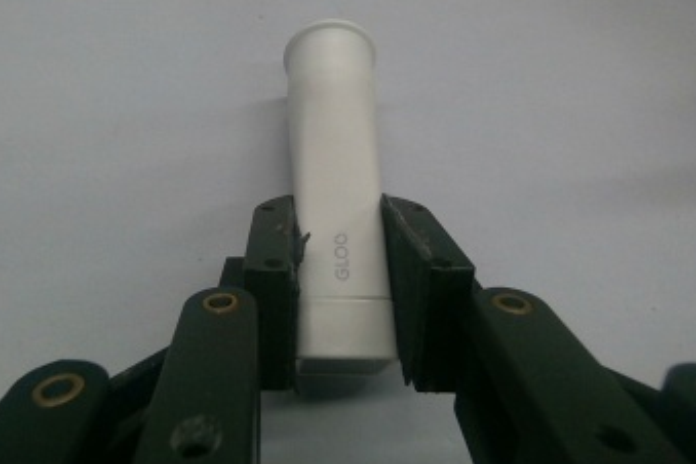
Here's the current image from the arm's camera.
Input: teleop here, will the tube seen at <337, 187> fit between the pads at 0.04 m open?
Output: Yes
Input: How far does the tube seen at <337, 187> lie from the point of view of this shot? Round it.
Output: The tube seen at <337, 187> sits about 9 cm away.
